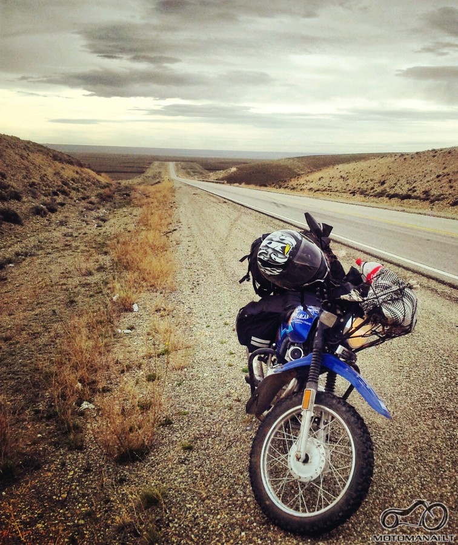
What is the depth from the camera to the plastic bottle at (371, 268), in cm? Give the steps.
Opposite edges: (357, 267), (383, 267)
True span across the line of sight ≈ 17.1 cm
Span in pixels = 383 - 357 = 26 px
Focal length ≈ 340 px
Distance = focal length * true span / span in pixels = 340 * 17.1 / 26 = 223.6 cm
